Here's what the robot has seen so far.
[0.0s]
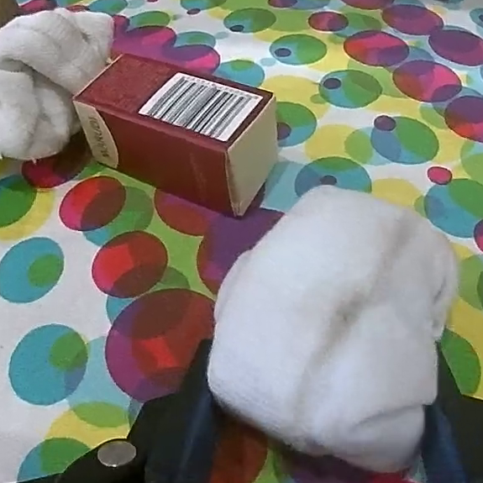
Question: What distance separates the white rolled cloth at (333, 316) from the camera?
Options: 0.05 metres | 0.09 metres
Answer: 0.09 metres

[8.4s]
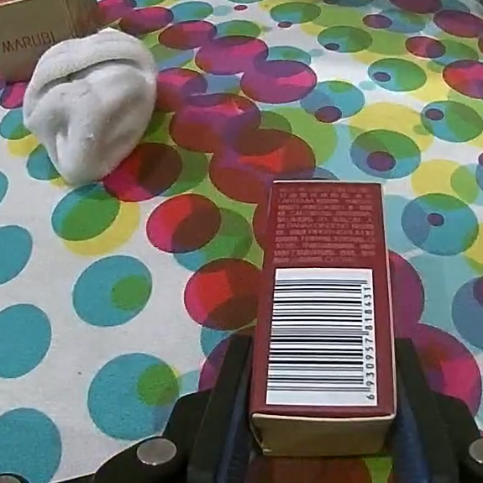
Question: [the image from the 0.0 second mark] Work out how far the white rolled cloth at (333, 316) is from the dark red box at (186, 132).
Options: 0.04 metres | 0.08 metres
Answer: 0.08 metres

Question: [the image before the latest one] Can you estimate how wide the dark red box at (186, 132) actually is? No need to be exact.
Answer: 0.04 metres

